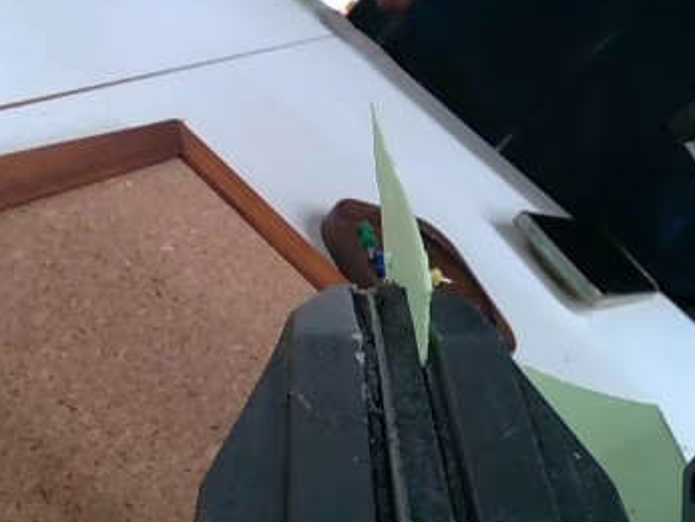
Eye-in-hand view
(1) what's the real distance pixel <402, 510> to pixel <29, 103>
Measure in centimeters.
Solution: around 25.9 centimeters
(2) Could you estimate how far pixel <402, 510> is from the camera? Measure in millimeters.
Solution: around 62 millimeters
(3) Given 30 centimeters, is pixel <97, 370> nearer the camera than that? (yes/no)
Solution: yes
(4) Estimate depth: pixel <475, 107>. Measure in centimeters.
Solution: around 67.2 centimeters
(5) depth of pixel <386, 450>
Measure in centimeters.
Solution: around 6.7 centimeters
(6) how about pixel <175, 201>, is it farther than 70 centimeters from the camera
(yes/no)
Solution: no
